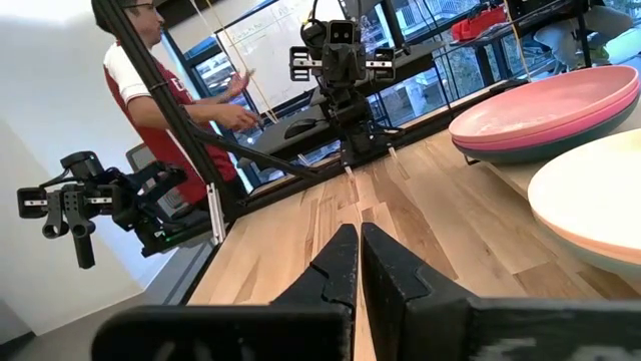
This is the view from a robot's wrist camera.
From the camera's viewpoint, the farther of point 240,327 and point 389,190 is point 389,190.
In camera coordinates, point 298,229 has a depth of 0.61 meters.
The estimated depth of point 12,52 from the camera is 2.29 meters.
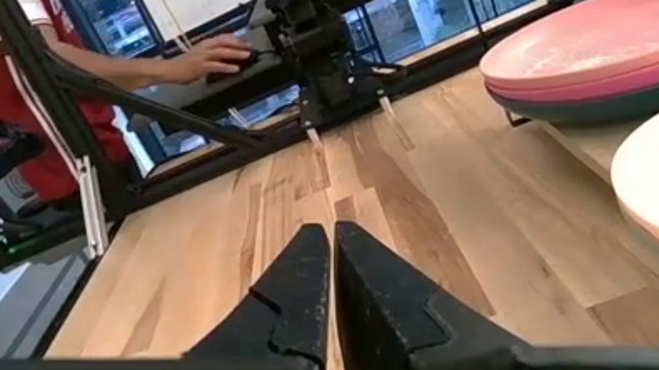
From the camera's viewpoint, the farther of point 219,12 and point 234,229 is point 219,12.
In camera coordinates, point 618,249 has a depth of 0.36 meters.
The estimated depth of point 558,324 from the camera is 0.32 meters.
